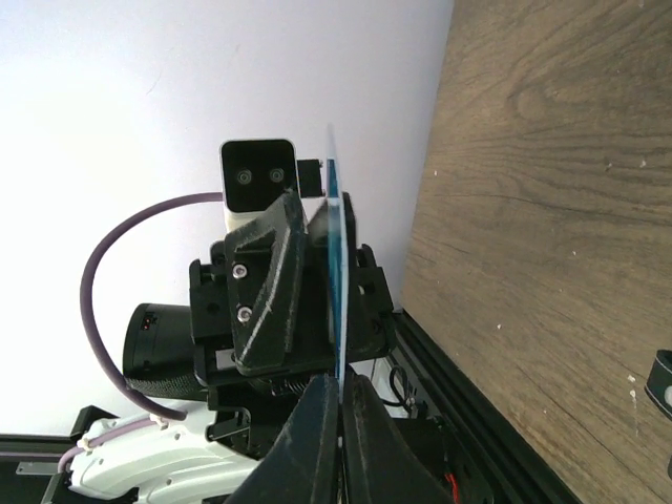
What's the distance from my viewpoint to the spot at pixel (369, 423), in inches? roughly 2.7 in
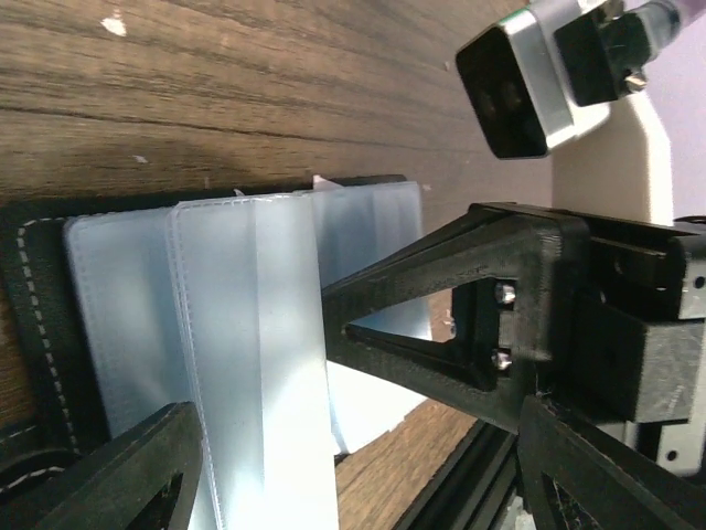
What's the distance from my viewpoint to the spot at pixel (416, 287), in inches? roughly 5.1 in
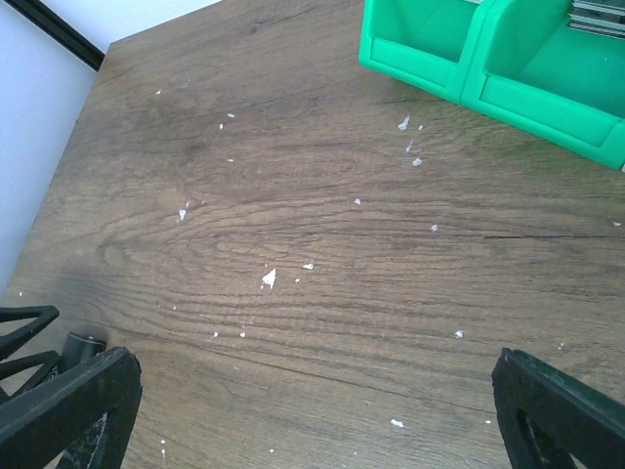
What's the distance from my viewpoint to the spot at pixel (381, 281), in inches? roughly 12.5 in
